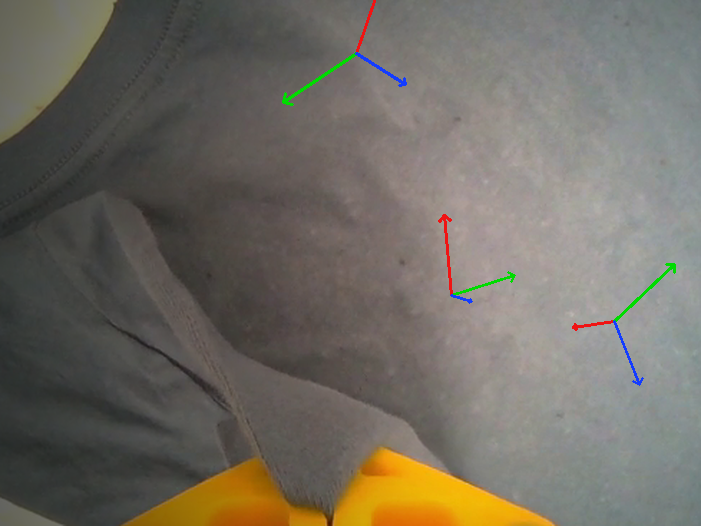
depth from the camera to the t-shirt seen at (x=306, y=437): 83 mm.
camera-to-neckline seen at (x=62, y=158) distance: 197 mm.
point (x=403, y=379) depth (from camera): 224 mm.
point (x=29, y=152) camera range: 195 mm.
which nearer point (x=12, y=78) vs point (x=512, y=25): Point (x=12, y=78).
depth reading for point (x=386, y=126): 217 mm.
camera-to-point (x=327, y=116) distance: 213 mm.
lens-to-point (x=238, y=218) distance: 209 mm.
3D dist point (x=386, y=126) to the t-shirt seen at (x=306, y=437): 157 mm.
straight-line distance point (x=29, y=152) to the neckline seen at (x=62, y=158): 11 mm.
